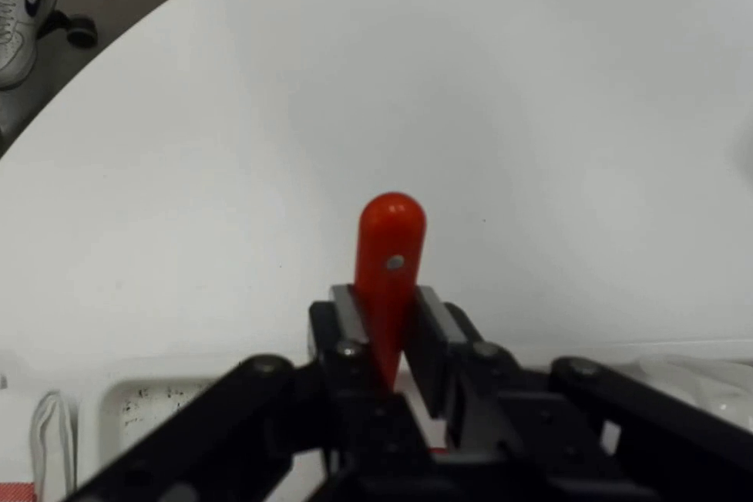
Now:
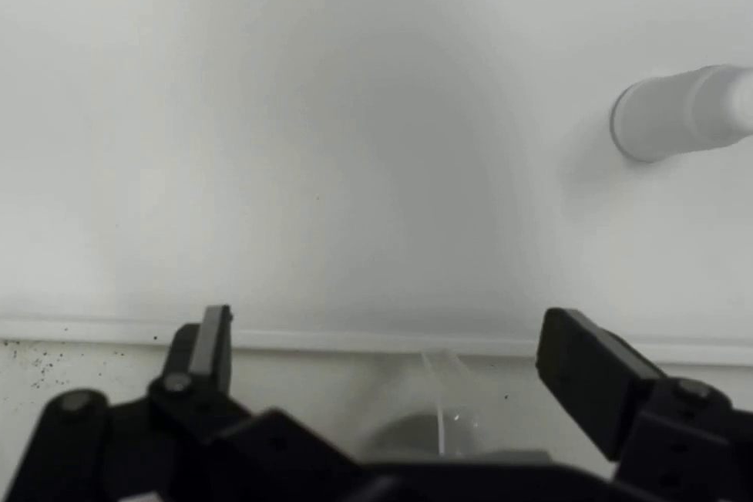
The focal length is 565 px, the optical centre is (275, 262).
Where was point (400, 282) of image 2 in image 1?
[587, 296]
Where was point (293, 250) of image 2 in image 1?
[462, 272]
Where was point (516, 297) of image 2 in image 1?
[729, 301]
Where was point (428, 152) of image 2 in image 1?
[591, 161]
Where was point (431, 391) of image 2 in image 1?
hidden
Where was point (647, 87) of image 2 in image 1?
out of view
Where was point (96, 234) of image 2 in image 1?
[258, 275]
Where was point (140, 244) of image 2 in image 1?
[302, 282]
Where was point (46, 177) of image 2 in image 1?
[209, 227]
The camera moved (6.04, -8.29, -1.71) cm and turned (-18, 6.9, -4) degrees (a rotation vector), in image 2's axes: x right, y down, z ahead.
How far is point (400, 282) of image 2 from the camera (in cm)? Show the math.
Same point in image 1: (587, 296)
Lens distortion: small
With the camera's turn undone = (587, 296) rotated by (18, -6.9, 4) degrees = (513, 138)
Shift in y = 138 - 282 = -144 px
Pixels from centre = 138 - 262 = -124 px
Depth = (focal length * move down - pixels from centre * move ahead) / shift = (565 * (-8.29) - (-124) * (-1.71)) / (-144) = (-4683.85 - 212.04) / (-144) = -4895.89 / (-144) = 34.0 cm
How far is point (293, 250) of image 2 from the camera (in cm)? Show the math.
Same point in image 1: (462, 272)
Lens distortion: small
With the camera's turn undone = (462, 272) rotated by (18, -6.9, 4) degrees = (400, 103)
Shift in y = 103 - 250 = -147 px
Pixels from centre = 103 - 262 = -159 px
Depth = (focal length * move down - pixels from centre * move ahead) / shift = (565 * (-8.29) - (-159) * (-1.71)) / (-147) = (-4683.85 - 271.89) / (-147) = -4955.74 / (-147) = 33.7 cm
